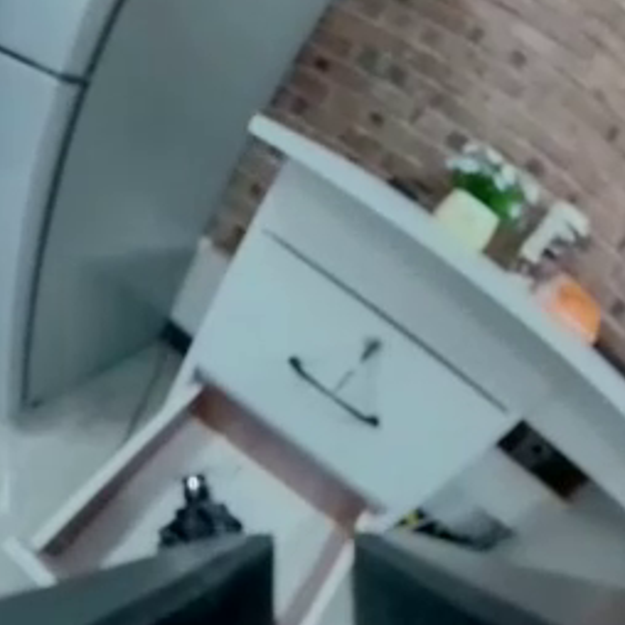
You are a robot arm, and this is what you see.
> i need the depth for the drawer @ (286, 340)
37.6 cm
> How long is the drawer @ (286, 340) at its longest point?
31.4 cm
